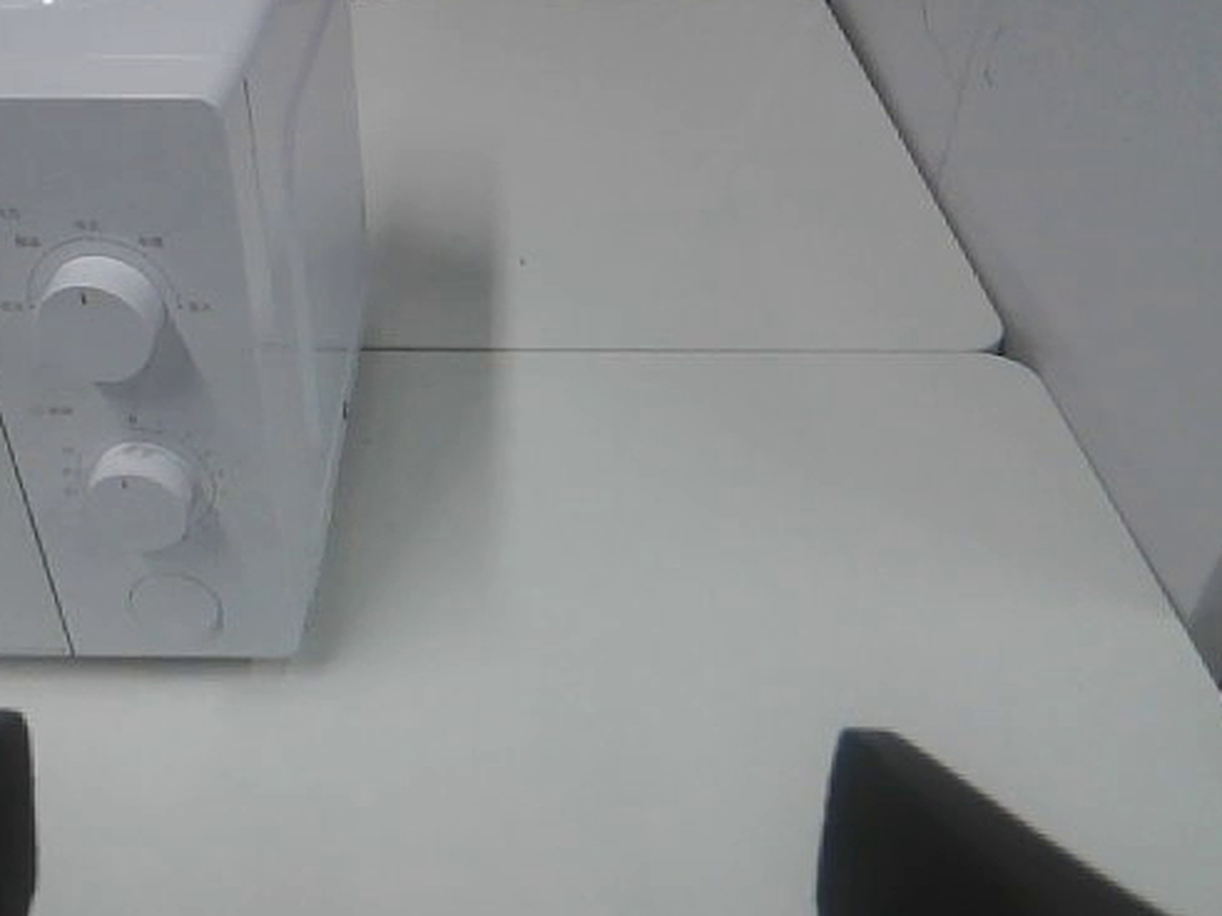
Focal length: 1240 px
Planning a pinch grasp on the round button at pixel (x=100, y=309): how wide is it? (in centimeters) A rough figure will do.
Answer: The round button at pixel (x=100, y=309) measures 4 cm across.
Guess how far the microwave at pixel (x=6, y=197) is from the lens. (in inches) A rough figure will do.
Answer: From the viewpoint of this photo, the microwave at pixel (x=6, y=197) is 15 in away.
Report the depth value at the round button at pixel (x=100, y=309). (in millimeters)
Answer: Along the camera's viewing axis, the round button at pixel (x=100, y=309) is 379 mm out.
